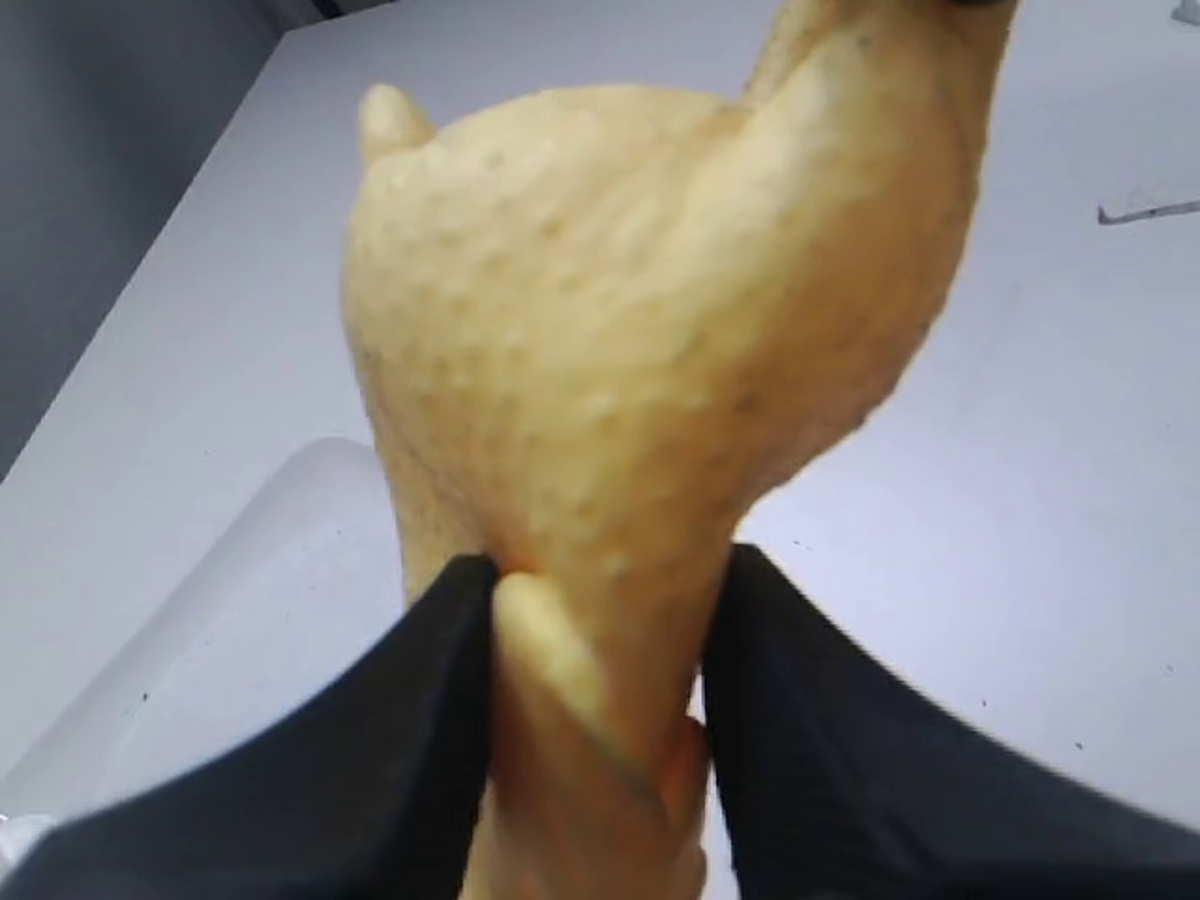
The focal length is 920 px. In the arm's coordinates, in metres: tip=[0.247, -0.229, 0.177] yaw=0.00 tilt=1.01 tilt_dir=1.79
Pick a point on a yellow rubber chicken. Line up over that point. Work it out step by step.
Yellow rubber chicken: at (638, 375)
Spot straight below the gripper: (608, 654)
Offset right in the picture ≈ 0.019 m
Offset up in the picture ≈ 0.006 m
Picture right, in the arm's axes = (cos(yaw), sin(yaw)) = (cos(0.00), sin(0.00)) = (1.000, 0.000)
Picture up, in the arm's axes = (-sin(yaw), cos(yaw)) = (0.000, 1.000)
Move = offset right × picture right + offset up × picture up = 0.019 × (1.000, 0.000) + 0.006 × (0.000, 1.000) = (0.019, 0.006) m
Goal = tip + move = (0.247, -0.229) + (0.019, 0.006) = (0.266, -0.223) m
Distance to move = √(0.019² + 0.006²) = 0.01992 m
Lined up before moving (within 0.02 m)? 0.01992 < 0.02, so yes
